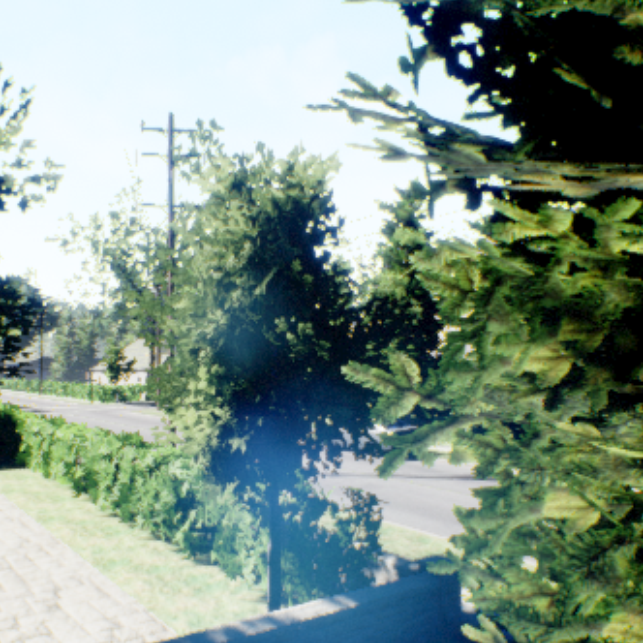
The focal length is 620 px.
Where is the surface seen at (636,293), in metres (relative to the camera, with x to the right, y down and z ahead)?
(1.15, -0.09, 2.48)

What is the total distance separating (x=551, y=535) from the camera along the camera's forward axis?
2.78 metres

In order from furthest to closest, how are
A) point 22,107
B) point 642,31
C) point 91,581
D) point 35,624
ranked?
point 91,581 → point 35,624 → point 22,107 → point 642,31

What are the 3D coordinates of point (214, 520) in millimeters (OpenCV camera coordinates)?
(-1855, 3421, 10190)

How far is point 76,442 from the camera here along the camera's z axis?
623 inches

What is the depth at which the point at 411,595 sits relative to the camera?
7.71 meters

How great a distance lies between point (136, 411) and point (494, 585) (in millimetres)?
47919

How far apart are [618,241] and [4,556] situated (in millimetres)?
11877

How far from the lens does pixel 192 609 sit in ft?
28.1

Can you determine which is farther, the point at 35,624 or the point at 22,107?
the point at 35,624

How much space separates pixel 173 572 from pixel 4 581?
2.79 meters

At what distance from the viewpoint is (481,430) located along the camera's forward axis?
30.6m

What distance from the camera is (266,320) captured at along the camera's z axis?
24.2ft

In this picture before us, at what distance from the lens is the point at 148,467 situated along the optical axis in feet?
40.7

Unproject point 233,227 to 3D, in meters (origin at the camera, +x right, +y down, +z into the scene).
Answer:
(-1.02, -1.03, 7.08)

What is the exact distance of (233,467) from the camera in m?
7.56

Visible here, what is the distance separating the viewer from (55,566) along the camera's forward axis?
33.4 feet

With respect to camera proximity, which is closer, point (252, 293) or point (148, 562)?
point (252, 293)

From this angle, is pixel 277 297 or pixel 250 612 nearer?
pixel 277 297

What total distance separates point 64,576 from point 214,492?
13.7 feet

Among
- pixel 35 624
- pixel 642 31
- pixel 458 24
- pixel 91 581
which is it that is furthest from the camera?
pixel 91 581

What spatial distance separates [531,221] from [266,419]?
5.42 metres

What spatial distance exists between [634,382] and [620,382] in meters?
0.23
